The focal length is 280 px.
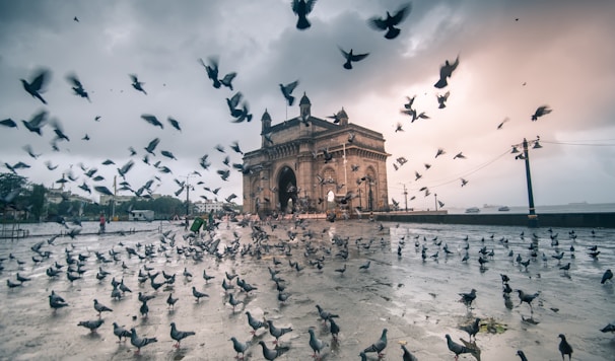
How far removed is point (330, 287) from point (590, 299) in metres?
4.72

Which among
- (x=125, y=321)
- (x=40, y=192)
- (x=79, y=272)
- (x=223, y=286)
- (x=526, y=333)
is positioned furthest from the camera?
(x=40, y=192)

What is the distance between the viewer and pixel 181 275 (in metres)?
7.99

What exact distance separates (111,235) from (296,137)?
35.7 m

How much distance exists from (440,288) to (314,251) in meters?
5.61

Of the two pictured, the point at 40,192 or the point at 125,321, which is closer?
the point at 125,321

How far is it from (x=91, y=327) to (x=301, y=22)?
21.1 ft

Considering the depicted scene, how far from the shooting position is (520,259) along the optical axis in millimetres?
7699

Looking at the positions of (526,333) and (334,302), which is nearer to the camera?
(526,333)

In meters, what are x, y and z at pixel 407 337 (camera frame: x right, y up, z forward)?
(1.33, -2.09, 3.68)

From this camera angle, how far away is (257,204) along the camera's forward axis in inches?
2040

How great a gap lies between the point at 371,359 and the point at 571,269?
24.8 feet

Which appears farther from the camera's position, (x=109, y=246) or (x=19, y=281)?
(x=109, y=246)

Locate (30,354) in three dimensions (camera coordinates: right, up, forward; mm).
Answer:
(-3476, -2187, 3475)

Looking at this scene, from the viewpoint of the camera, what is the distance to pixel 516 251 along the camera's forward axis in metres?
10.2

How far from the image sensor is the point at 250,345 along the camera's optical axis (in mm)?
3635

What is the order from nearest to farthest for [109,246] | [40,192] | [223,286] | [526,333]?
[526,333]
[223,286]
[109,246]
[40,192]

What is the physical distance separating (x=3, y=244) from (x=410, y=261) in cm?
2379

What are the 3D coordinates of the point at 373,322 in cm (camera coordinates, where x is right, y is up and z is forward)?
(101, -218, 422)

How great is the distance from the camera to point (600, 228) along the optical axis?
58.0 ft

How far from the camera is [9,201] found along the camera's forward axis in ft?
26.5

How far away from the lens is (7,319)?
4.67 meters

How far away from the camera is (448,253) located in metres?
10.0
